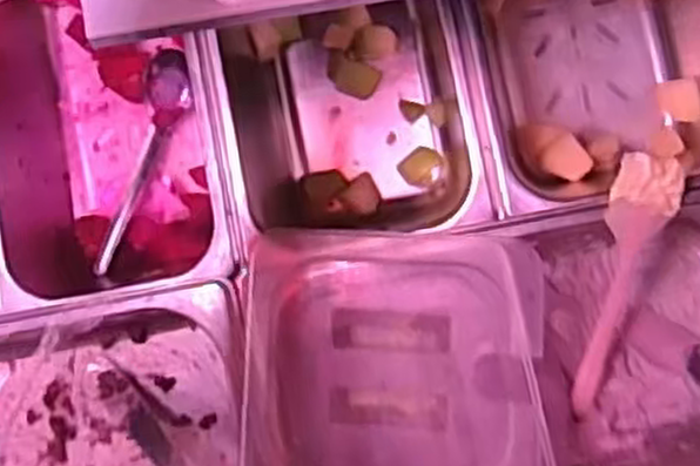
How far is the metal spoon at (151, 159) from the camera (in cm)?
65.2
